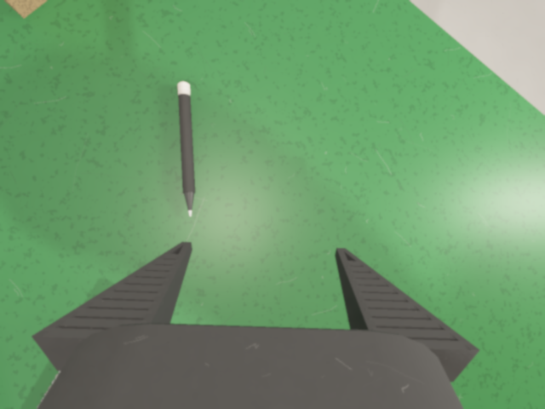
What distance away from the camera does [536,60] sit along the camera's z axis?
4.261 feet

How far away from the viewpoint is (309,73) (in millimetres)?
193

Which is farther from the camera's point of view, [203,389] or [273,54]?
[273,54]

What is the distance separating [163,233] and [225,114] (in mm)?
88

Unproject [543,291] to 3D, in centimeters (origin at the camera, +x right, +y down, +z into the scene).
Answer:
(20.2, 6.5, 20.1)

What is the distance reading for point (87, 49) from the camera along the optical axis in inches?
6.84

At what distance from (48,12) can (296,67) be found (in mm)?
164

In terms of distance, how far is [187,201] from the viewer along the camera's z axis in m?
0.17

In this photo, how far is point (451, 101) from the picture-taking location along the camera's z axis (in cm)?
20.6

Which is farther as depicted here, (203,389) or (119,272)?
(119,272)

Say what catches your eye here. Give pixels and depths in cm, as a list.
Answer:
- pen (186, 144): 16.9 cm

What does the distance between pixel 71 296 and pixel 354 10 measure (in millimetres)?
272

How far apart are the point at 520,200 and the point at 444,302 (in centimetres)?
10.1

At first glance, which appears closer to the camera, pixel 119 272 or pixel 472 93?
pixel 119 272

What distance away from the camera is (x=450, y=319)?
0.19m

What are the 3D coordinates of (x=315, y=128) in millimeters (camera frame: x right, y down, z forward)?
(30, -53, 189)

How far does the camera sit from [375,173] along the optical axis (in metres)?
0.19

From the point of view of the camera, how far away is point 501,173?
0.676 ft
